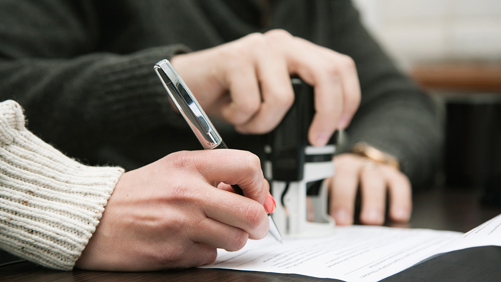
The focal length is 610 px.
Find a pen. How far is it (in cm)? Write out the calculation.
Pixel: (197, 118)
Endpoints: (158, 62), (281, 242)
Size in the image = √((281 - 158)² + (242 - 62)²) = 218 px
Real size ≈ 13.2 cm
Distance = focal length × real size / size in the image = 610 × 13.2 / 218 = 36.9 cm
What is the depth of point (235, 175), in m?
0.371
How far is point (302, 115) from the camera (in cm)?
47.5
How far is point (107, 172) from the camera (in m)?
0.391
